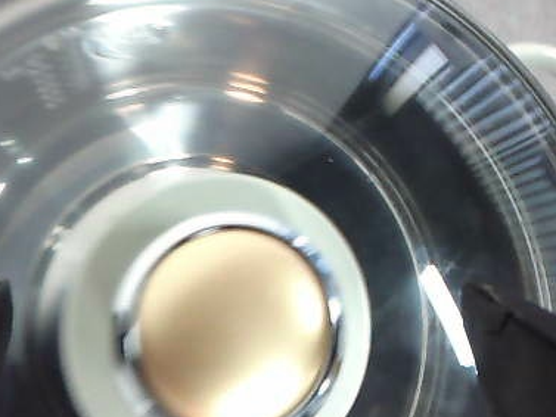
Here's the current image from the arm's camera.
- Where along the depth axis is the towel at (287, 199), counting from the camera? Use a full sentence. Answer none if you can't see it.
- none
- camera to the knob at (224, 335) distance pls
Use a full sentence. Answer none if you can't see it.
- In this image, the depth of the knob at (224, 335) is roughly 13.7 cm.
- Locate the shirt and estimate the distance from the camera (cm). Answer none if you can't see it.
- none
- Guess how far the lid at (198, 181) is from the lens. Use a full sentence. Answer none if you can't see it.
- The depth of the lid at (198, 181) is 16.0 cm.
